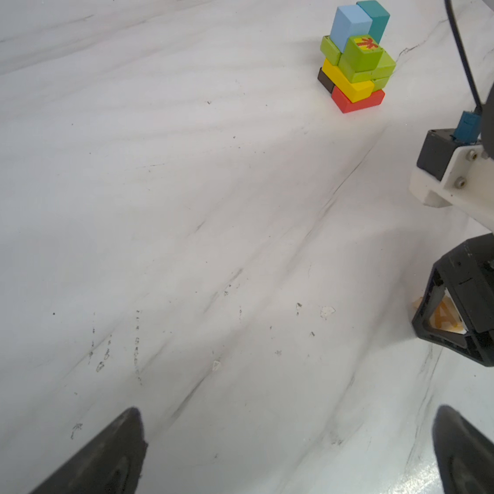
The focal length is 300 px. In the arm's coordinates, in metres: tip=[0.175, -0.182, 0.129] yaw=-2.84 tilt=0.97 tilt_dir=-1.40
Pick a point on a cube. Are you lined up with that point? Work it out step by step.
Cube: pixel (442, 315)
Where the gripper would land if lowered straight down: (252, 428)
Gap right in the image ≈ 0.152 m
Gap up in the image ≈ 0.076 m
Image right, in the arm's axes = (cos(yaw), sin(yaw)) = (cos(-2.84), sin(-2.84)) = (-0.955, -0.297)
Image up, in the arm's axes = (-sin(yaw), cos(yaw)) = (0.297, -0.955)
Move = gap right · image right + gap up · image up = 0.152 · (-0.955, -0.297) + 0.076 · (0.297, -0.955) = (-0.123, -0.118) m
Target = tip + move = (0.175, -0.182) + (-0.123, -0.118) = (0.052, -0.300) m
Distance to move = √((-0.123)² + (-0.118)²) = 0.170 m
Lined up (within 0.02 m)? 0.170 ≥ 0.02, so no
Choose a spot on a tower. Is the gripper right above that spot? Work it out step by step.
Tower: pixel (358, 58)
Where the gripper would land if lowered straight down: (252, 428)
Gap right in the image ≈ 0.090 m
Gap up in the image ≈ 0.322 m
Image right, in the arm's axes = (cos(yaw), sin(yaw)) = (cos(-2.84), sin(-2.84)) = (-0.955, -0.297)
Image up, in the arm's axes = (-sin(yaw), cos(yaw)) = (0.297, -0.955)
Move = gap right · image right + gap up · image up = 0.090 · (-0.955, -0.297) + 0.322 · (0.297, -0.955) = (0.010, -0.334) m
Target = tip + move = (0.175, -0.182) + (0.010, -0.334) = (0.185, -0.516) m
Distance to move = √(0.010² + (-0.334)²) = 0.334 m
Lined up (within 0.02 m)? 0.334 ≥ 0.02, so no
